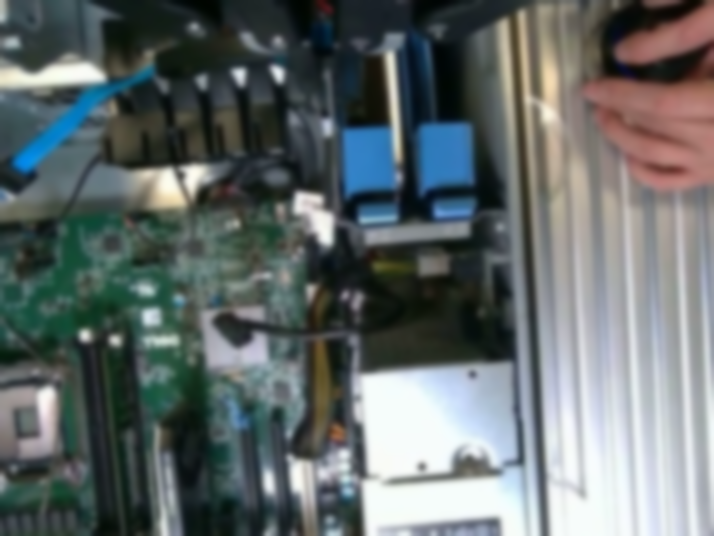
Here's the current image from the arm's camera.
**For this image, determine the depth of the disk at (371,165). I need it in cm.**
19.6

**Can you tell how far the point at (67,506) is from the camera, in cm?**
35.0

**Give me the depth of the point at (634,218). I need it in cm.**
35.8

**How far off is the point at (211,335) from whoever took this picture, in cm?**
32.6

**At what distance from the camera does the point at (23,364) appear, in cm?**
33.4

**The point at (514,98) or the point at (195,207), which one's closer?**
point at (514,98)

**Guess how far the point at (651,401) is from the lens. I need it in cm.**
36.9

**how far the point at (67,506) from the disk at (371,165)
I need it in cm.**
34.5

